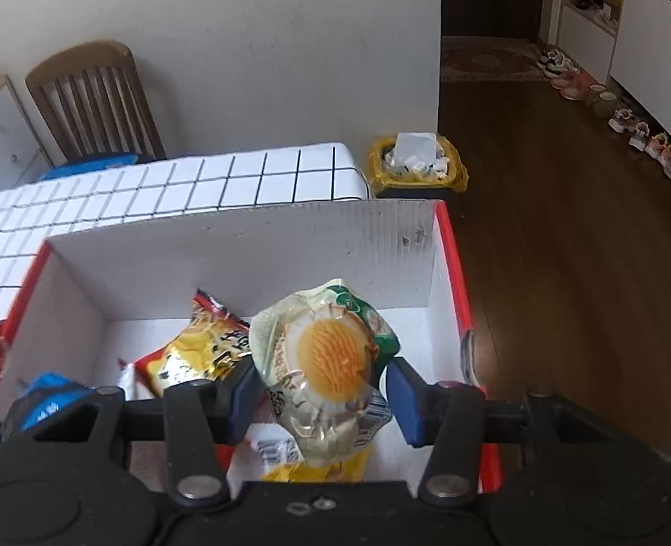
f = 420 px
Question: Looking at this photo, what's the depth of the yellow waste bin near <417, 163> in cm? Just the number.
Answer: 109.8

Question: Note to self: check how much farther the wooden chair near <93, 101> is from the camera than pixel <581, 419>. [cm] Just the number.
Answer: 92.8

Question: Given pixel <495, 121> and the yellow round cake near <324, 362>, return the one farther from the camera.
Answer: pixel <495, 121>

Question: How far apart, point to point, are the yellow round cake near <324, 362> and the wooden chair near <93, 101> in cm? Just the number.
Answer: 123.7

Question: Tell me how far into the scene pixel <328, 20> sits, measured from the camera. [cm] Just the number.
Answer: 92.6

